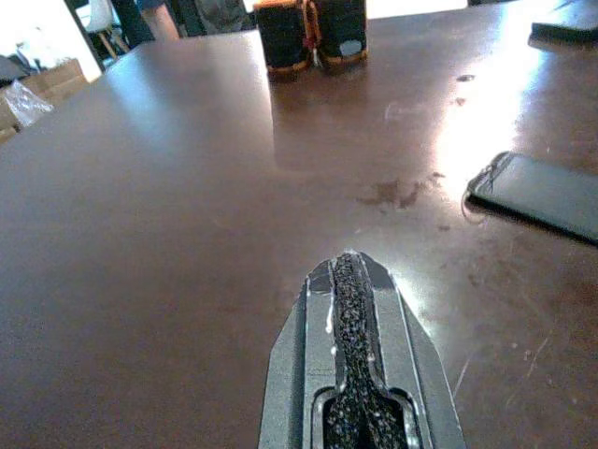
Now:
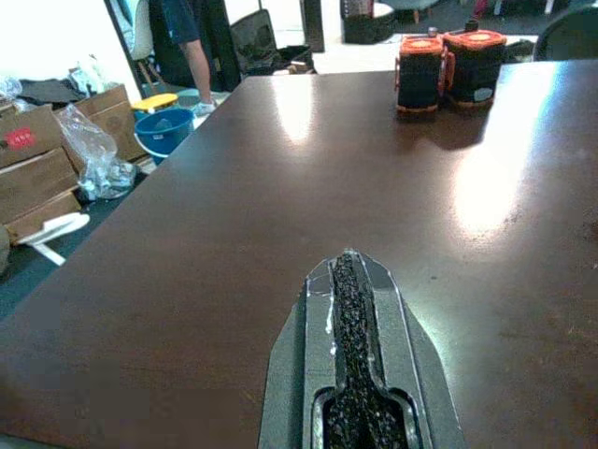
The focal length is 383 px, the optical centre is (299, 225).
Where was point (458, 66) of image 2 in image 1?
[319, 18]
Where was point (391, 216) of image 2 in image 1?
[195, 184]
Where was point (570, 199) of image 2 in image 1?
[379, 156]
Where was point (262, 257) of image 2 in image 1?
[48, 233]
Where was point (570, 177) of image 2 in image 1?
[393, 132]
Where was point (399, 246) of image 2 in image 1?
[184, 215]
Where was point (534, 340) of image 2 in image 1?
[253, 308]
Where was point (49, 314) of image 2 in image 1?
out of view
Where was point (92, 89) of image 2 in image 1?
[42, 64]
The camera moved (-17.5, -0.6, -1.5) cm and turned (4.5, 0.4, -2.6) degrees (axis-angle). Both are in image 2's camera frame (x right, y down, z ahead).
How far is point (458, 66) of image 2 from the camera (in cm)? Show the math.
Same point in image 1: (319, 18)
Lens distortion: small
Corrected for the turn = (319, 18) rotated by (-4.5, -0.4, 2.6) degrees = (324, 56)
Shift in x = 324 - 458 = -134 px
Pixels from centre = 324 - 299 = 25 px
Depth = (focal length * move right - pixels from centre * move ahead) / shift = (383 * (-17.5) - 25 * (-1.5)) / (-134) = (-6702.5 - (-37.5)) / (-134) = -6665 / (-134) = 49.7 cm
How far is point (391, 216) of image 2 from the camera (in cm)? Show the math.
Same point in image 1: (195, 184)
Lens distortion: small
Corrected for the turn = (195, 184) rotated by (-4.5, -0.4, 2.6) degrees = (194, 209)
Shift in x = 194 - 391 = -197 px
Pixels from centre = 194 - 299 = -105 px
Depth = (focal length * move right - pixels from centre * move ahead) / shift = (383 * (-17.5) - (-105) * (-1.5)) / (-197) = (-6702.5 - 157.5) / (-197) = -6860 / (-197) = 34.8 cm
